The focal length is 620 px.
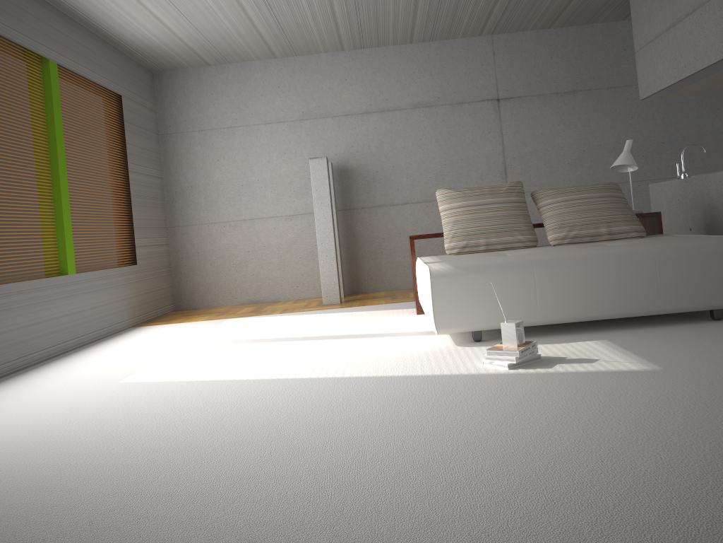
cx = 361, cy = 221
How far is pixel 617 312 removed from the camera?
3997mm

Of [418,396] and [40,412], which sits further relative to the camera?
[40,412]

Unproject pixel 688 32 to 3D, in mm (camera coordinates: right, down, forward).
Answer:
(3063, -1773, 5853)

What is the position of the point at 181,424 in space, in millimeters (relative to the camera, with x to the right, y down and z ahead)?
(-824, 930, 2863)

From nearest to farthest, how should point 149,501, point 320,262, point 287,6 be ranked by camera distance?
1. point 149,501
2. point 287,6
3. point 320,262

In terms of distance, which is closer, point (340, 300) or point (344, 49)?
point (340, 300)

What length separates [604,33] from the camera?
7.96 m

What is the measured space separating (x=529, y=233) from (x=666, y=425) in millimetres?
3139

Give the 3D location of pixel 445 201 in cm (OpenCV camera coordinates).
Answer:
(75, -18, 558)

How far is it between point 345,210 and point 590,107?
3390 mm

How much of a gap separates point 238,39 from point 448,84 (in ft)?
8.82

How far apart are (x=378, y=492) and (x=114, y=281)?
5245 millimetres

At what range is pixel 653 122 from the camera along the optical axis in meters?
7.93

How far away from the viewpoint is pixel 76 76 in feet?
21.5

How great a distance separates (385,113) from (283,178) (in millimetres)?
1563

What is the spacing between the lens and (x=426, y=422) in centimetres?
255

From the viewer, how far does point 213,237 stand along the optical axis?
8.14m

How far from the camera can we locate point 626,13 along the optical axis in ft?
25.1

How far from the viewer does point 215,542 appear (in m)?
1.70

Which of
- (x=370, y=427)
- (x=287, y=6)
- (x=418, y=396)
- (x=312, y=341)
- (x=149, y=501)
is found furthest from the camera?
(x=287, y=6)

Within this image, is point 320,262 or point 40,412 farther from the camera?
point 320,262

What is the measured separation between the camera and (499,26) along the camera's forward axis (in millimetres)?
7698

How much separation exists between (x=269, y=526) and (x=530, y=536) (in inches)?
28.2
